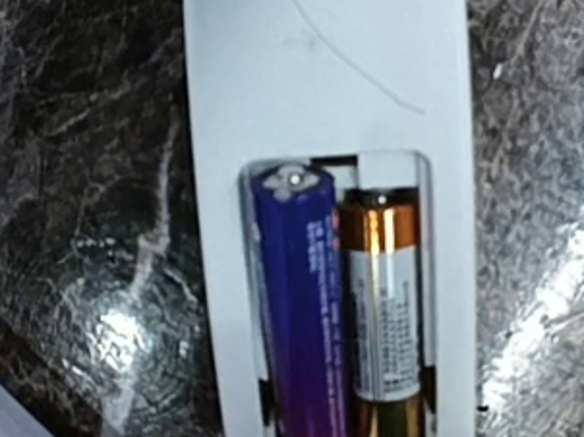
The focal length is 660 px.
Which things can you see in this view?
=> I can see a white device with an open compartment, a blue-purple battery, a copper-topped battery and a dark marbled surface.
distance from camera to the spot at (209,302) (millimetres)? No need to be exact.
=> approx. 86 millimetres
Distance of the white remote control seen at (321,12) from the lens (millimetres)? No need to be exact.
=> approx. 77 millimetres
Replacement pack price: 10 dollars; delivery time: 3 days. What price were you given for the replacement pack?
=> 10 dollars
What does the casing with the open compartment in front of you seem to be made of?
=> It seems to be made of smooth white plastic.
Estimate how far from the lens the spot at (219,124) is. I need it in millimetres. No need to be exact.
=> approx. 80 millimetres
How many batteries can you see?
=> There are two batteries.
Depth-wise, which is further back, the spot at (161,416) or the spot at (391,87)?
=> the spot at (161,416)
